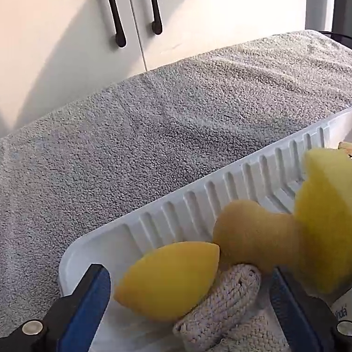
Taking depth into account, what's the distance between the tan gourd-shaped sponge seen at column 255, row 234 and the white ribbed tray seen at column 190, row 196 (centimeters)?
Around 5.3 centimetres

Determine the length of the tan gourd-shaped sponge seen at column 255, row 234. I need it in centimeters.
Around 4.9 centimetres

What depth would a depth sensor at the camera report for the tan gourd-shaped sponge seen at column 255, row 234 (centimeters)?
Around 15.1 centimetres

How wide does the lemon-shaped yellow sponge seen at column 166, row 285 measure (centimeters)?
Around 5.1 centimetres

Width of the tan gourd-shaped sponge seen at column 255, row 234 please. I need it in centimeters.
Around 3.4 centimetres

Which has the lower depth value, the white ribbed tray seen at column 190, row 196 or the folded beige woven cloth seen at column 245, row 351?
The folded beige woven cloth

